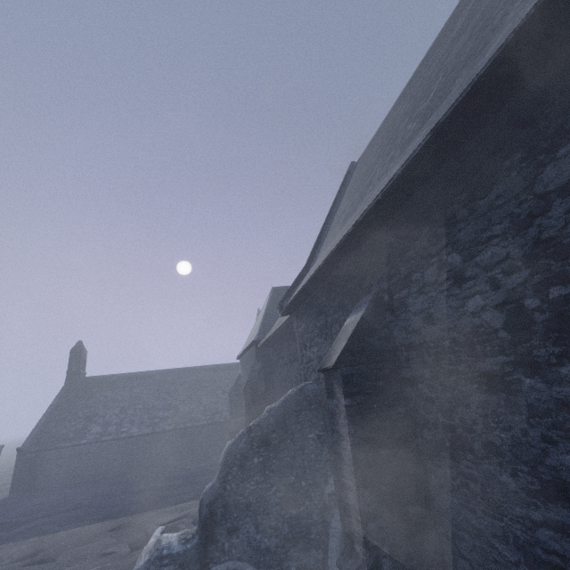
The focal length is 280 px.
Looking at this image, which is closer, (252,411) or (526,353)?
(526,353)

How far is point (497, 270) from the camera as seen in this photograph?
9.57ft

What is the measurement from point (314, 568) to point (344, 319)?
527cm

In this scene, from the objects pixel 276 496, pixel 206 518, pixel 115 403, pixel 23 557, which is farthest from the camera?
pixel 115 403

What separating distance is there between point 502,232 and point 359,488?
11.5 ft

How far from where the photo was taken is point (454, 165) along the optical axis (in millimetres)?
3373

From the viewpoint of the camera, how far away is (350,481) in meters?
3.84

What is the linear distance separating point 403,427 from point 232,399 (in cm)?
1971

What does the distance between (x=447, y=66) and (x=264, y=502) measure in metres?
9.56

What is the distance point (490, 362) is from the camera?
3008 millimetres

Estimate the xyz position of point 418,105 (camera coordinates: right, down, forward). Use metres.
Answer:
(2.84, -3.83, 6.09)

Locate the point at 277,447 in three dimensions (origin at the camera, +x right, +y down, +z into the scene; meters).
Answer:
(-0.18, 3.83, 6.72)

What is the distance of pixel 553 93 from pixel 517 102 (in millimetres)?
305

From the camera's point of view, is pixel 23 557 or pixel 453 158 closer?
pixel 453 158

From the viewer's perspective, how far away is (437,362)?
367 cm

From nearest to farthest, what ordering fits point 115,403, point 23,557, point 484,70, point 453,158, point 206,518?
point 484,70, point 453,158, point 206,518, point 23,557, point 115,403

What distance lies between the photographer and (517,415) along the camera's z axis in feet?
9.05

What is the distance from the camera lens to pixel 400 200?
4199 millimetres

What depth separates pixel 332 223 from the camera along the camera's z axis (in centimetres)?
1020

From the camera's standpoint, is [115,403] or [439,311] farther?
[115,403]

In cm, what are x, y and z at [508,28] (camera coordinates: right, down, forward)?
(199, -227, 253)

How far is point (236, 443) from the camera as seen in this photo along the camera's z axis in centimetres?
670

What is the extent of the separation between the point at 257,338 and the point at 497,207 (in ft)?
48.7
